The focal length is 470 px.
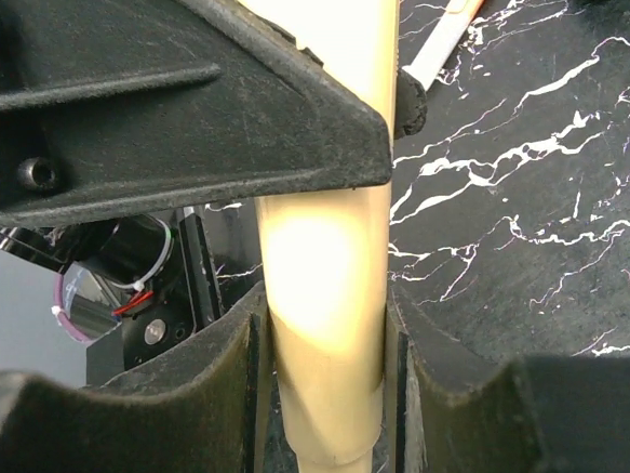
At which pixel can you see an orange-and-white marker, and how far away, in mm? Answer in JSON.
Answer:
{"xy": [448, 34], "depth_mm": 358}

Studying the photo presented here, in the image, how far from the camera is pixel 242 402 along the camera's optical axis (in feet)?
0.311

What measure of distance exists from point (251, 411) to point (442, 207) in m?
0.228

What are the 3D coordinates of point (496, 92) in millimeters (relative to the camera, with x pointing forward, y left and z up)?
(323, -129, 102)

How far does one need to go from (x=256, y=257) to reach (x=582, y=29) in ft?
0.939

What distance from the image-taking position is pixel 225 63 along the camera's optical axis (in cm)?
8.5

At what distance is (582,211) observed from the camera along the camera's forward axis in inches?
9.92

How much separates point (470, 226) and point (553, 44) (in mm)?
153

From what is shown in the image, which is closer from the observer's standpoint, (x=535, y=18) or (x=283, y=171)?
(x=283, y=171)

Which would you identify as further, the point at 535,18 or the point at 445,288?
the point at 535,18

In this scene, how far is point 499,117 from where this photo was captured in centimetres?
31.2

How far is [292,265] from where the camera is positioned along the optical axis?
108 mm

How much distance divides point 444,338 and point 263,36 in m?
0.067

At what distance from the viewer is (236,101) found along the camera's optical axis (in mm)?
87

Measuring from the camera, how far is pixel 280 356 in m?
0.125

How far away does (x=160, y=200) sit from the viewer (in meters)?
0.096

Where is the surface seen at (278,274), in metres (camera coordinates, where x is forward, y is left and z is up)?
(0.112, 0.008, -0.009)

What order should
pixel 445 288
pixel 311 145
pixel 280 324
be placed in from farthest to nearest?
pixel 445 288, pixel 280 324, pixel 311 145
